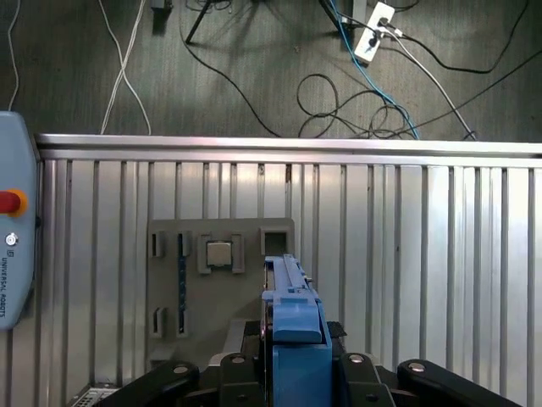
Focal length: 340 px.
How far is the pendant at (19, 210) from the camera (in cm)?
46.4
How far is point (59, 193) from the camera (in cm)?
48.4
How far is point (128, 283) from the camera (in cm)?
48.3
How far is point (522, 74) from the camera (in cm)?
135.9
